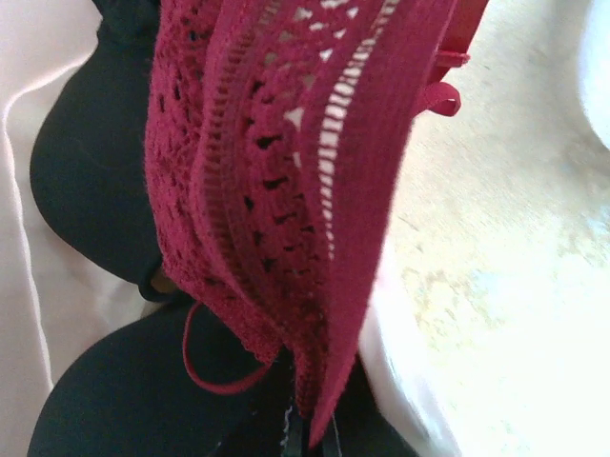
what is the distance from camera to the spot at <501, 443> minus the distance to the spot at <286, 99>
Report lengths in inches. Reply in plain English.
The spot at <501, 443> is farther by 4.6 inches.

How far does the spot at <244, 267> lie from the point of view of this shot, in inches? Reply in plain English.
Depth: 3.0 inches.

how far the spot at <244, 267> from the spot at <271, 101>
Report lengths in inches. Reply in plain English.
Roughly 1.3 inches.

